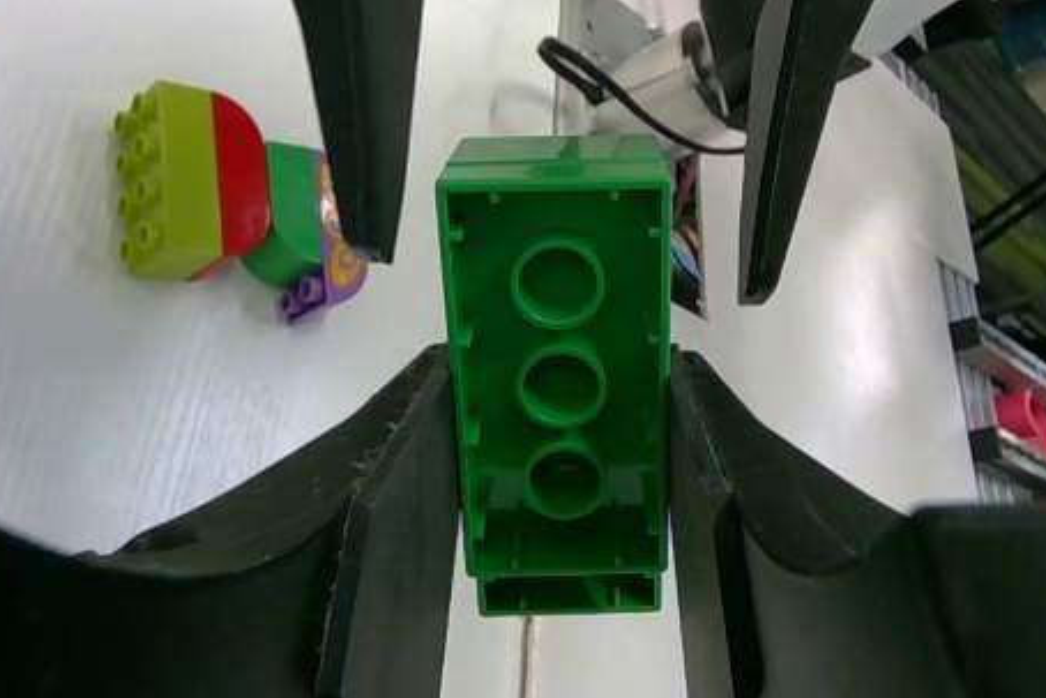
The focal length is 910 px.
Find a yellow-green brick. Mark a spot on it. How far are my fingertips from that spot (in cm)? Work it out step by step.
Where the fingertips would meet: pixel (564, 369), depth ≈ 14.9 cm
Yellow-green brick: pixel (169, 153), depth ≈ 30.7 cm
Forward = object depth − fingertip depth = 30.7 − 14.9 = 15.8 cm
Right of the fingertips ≈ -14.2 cm
Down from the fingertips ≈ -5.4 cm
Distance = √(forward² + right² + down²) = √(15.8² + (-14.2)² + (-5.4)²) = 21.9 cm
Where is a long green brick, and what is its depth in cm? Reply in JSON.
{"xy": [554, 222], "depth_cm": 12.8}
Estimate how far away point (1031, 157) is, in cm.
427.7
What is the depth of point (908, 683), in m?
0.041
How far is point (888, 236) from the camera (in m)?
0.826
